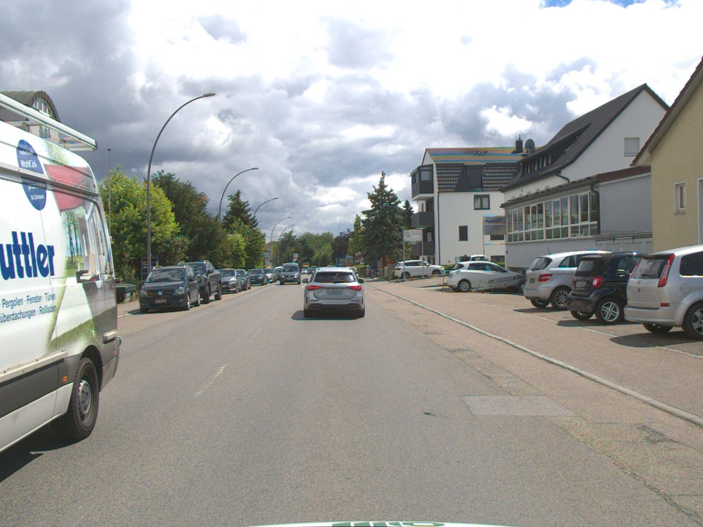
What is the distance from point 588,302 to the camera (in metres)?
16.1

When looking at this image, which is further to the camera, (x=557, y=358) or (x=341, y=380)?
(x=557, y=358)

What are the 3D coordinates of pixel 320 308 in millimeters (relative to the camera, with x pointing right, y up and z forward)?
(-867, -1194, 19762)

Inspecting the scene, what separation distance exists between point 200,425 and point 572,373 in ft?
18.9

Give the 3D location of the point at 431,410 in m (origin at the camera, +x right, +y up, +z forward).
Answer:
(0.84, -1.48, 7.48)

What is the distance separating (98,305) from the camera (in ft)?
21.6

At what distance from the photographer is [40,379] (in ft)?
17.4

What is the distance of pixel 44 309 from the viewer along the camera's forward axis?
5.33 meters

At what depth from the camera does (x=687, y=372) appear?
30.7ft

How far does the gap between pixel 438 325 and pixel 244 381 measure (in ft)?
30.5

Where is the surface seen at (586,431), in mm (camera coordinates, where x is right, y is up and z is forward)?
(2177, -1477, 6573)

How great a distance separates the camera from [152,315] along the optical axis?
23.6 metres

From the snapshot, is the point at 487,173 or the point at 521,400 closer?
the point at 521,400

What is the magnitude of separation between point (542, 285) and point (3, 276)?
17.6m

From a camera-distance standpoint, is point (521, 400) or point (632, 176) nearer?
point (521, 400)

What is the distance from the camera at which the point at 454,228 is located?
67619 millimetres

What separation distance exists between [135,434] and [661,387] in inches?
242

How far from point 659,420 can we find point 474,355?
16.2ft

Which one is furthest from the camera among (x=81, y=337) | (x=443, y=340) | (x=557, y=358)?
(x=443, y=340)

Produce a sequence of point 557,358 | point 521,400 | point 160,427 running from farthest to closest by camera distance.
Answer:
point 557,358, point 521,400, point 160,427

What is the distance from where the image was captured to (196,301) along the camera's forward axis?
28436 mm

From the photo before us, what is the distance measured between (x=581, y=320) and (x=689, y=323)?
4.63 meters

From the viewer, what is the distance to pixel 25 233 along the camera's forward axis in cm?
524
